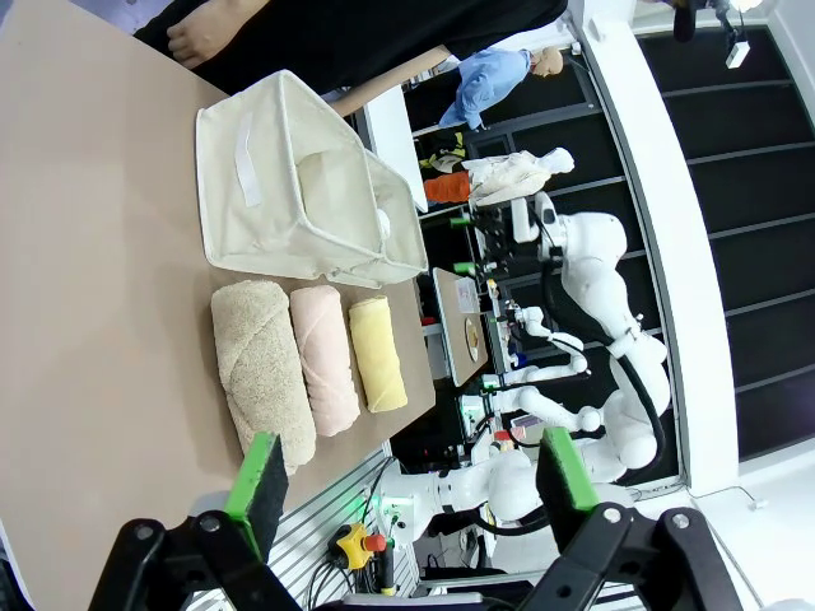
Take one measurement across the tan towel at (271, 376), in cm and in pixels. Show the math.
Physical size ≈ 8.8 cm
Edge pixels: (223, 386), (301, 370)
Apparent size = √((301 - 223)² + (386 - 370)²) = 80 px
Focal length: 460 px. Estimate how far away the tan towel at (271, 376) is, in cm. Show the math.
Depth = focal length · physical size / apparent size = 460 · 8.8 / 80 = 50.6 cm
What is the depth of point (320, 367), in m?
0.637
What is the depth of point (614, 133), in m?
3.835
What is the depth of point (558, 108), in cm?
397.4
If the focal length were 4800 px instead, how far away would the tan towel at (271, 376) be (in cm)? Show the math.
Depth = focal length · physical size / apparent size = 4800 · 8.8 / 80 = 528.0 cm
